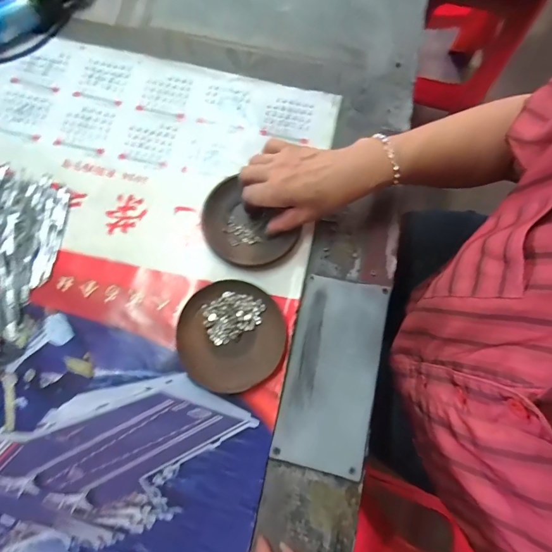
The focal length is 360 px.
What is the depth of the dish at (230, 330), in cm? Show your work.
Edge pixels: (230, 280), (230, 394)
Physical size ≈ 12.5 cm
Size in the image = 394 - 280 = 114 px
Depth = focal length · physical size / size in the image = 360 · 12.5 / 114 = 39.5 cm
